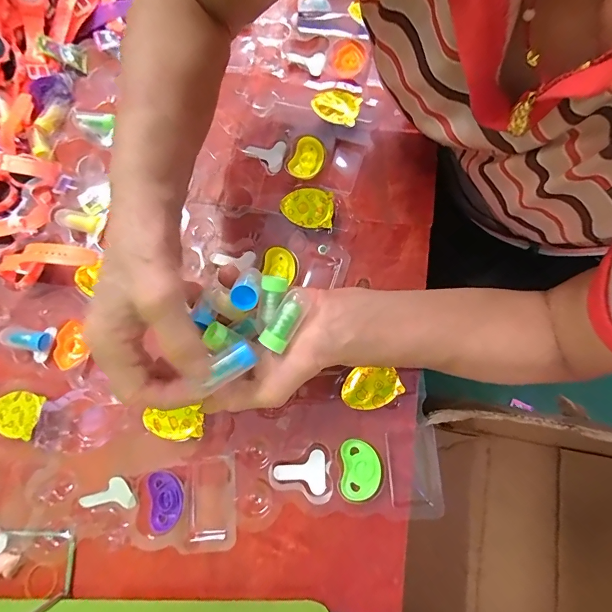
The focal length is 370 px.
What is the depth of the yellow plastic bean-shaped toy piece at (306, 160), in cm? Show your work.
Edges: (317, 138), (297, 179)
Actual size ≈ 4.9 cm
Apparent size = √((317 - 297)² + (179 - 138)²) = 46 px
Depth = focal length × actual size / apparent size = 370 × 4.9 / 46 = 39.4 cm
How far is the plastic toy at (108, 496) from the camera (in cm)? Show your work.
Edges: (78, 499), (136, 502)
Actual size ≈ 5.0 cm
Apparent size = √((136 - 78)² + (502 - 499)²) = 58 px
Depth = focal length × actual size / apparent size = 370 × 5.0 / 58 = 31.9 cm
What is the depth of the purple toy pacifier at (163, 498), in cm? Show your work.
Edges: (162, 471), (165, 533)
Actual size ≈ 5.3 cm
Apparent size = √((165 - 162)² + (533 - 471)²) = 62 px
Depth = focal length × actual size / apparent size = 370 × 5.3 / 62 = 31.6 cm
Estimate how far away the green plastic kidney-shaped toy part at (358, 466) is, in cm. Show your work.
Edges: (360, 439), (360, 502)
Actual size ≈ 5.3 cm
Apparent size = 502 - 439 = 63 px
Depth = focal length × actual size / apparent size = 370 × 5.3 / 63 = 31.1 cm
